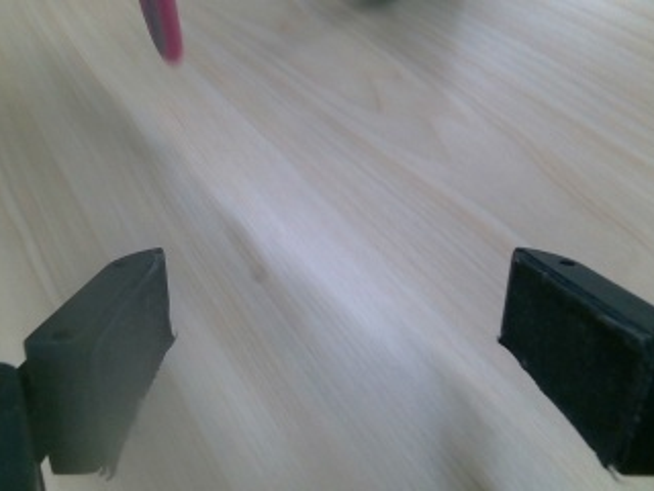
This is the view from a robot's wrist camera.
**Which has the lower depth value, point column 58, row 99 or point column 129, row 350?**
Point column 129, row 350.

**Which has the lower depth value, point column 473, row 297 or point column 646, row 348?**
Point column 646, row 348.

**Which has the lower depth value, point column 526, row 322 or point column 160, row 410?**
Point column 526, row 322.

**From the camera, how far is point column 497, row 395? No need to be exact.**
Around 13 cm.

